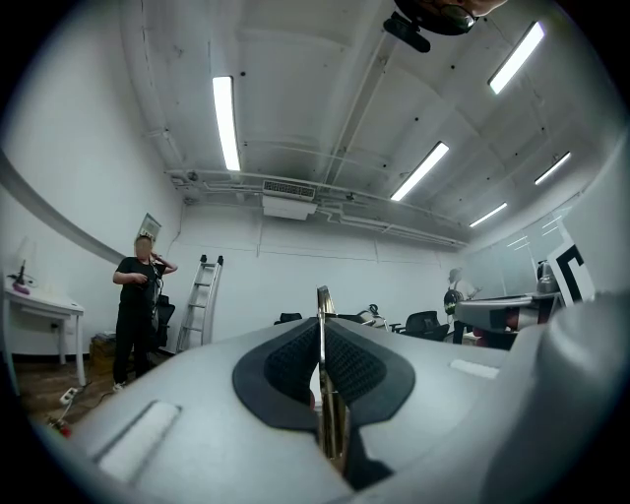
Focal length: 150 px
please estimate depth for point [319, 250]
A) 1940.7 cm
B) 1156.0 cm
B) 1156.0 cm
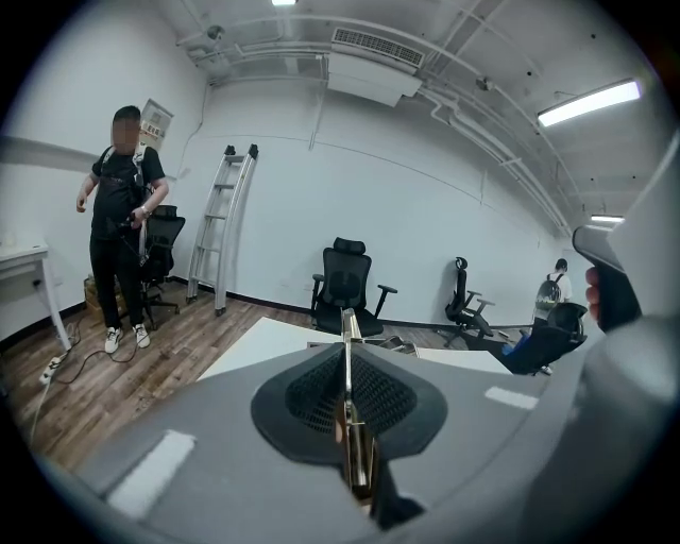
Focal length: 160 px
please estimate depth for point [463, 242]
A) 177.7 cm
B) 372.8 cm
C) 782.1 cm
C) 782.1 cm
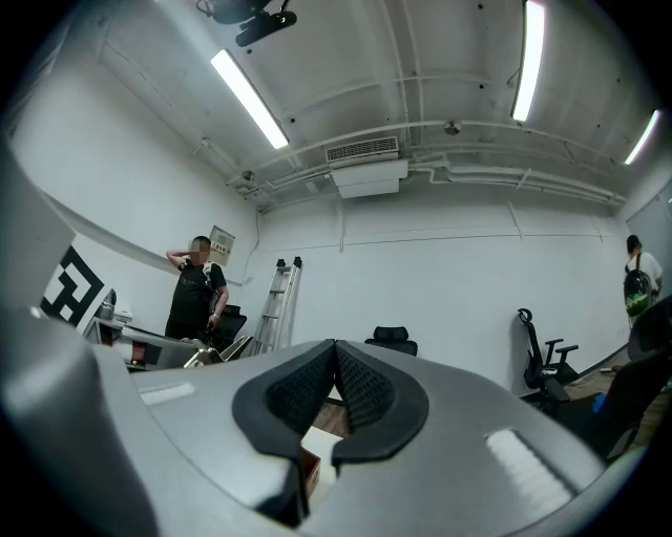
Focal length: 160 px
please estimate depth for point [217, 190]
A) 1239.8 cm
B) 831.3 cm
B) 831.3 cm
